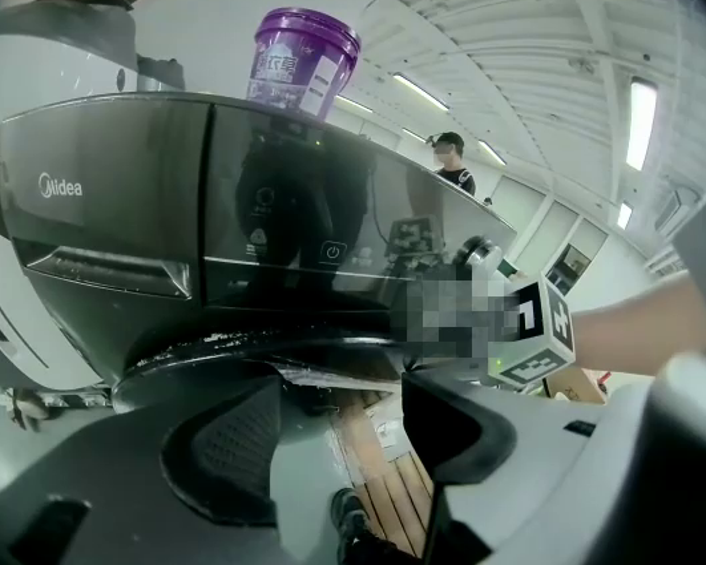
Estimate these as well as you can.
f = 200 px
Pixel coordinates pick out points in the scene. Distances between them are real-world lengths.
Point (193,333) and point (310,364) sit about 10.8 centimetres from each other.
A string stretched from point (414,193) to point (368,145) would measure 5.1 centimetres.
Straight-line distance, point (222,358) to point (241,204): 11.5 centimetres.
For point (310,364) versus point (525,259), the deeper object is point (525,259).
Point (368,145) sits 10.9 centimetres from the camera.
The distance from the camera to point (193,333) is 14.2 centimetres.
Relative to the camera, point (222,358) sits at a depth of 13.2 centimetres.
